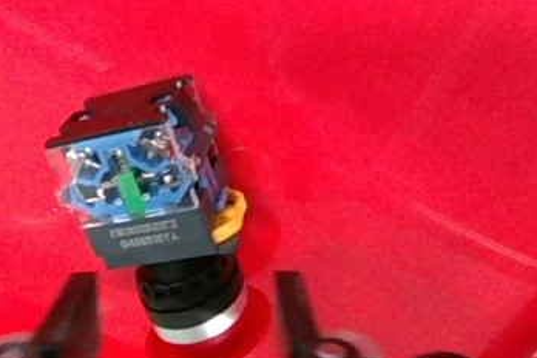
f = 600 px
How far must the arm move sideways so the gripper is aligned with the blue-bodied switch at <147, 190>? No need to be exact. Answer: left 7 mm
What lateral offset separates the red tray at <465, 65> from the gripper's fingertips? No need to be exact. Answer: right 70 mm
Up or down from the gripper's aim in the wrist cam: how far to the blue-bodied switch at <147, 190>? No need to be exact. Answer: up 45 mm
